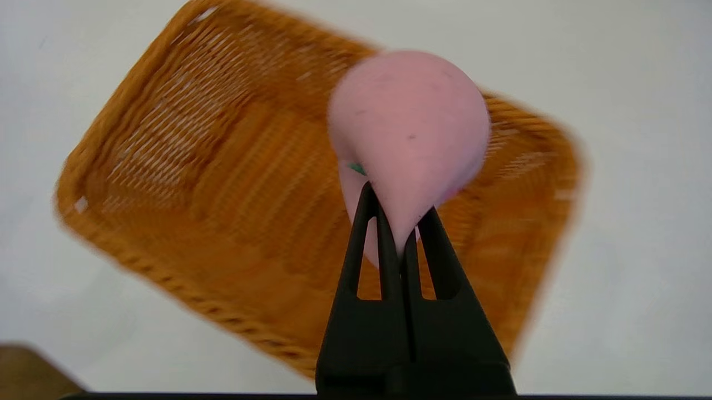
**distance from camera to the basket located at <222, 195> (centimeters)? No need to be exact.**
31 cm.

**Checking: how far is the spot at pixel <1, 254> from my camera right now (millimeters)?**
314 mm.

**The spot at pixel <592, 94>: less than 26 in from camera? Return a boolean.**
True

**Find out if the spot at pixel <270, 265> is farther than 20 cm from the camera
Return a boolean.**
True

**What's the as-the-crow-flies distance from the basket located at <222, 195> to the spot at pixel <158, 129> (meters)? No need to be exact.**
0.07 m.

